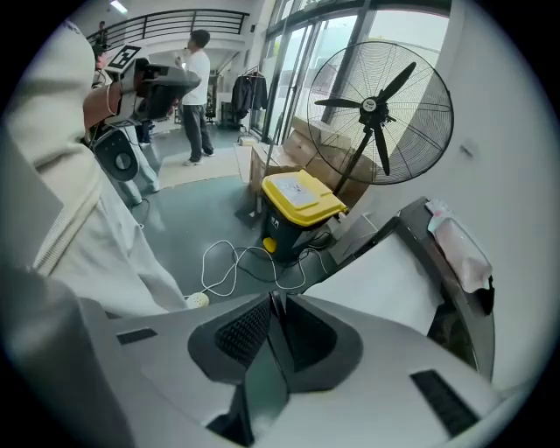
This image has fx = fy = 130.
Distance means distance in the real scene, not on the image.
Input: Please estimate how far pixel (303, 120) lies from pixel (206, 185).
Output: About 128.3 cm
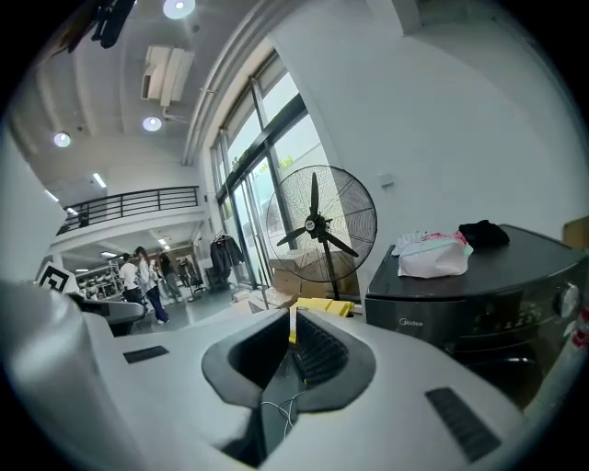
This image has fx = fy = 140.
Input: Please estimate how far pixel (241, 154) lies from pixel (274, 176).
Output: About 140.4 cm
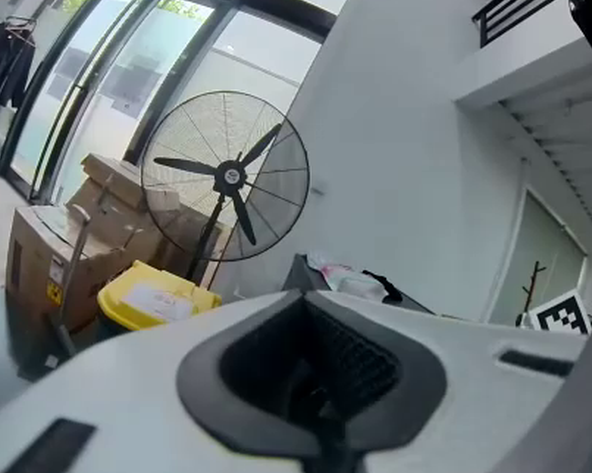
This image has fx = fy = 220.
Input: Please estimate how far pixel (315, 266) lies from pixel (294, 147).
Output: About 58.4 cm
